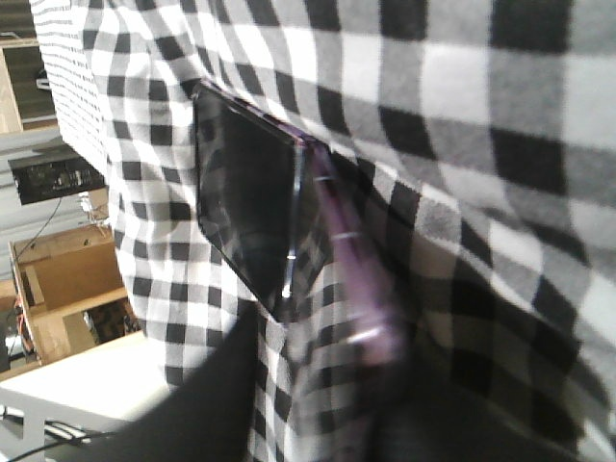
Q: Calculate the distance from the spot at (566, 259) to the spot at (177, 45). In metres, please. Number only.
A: 0.148
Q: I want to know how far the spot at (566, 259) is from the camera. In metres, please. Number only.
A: 0.072
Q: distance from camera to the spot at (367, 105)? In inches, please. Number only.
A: 3.3
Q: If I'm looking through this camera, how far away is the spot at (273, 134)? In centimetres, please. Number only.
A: 13.7
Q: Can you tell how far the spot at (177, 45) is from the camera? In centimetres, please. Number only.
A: 17.2
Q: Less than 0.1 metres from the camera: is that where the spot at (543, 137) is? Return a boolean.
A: true
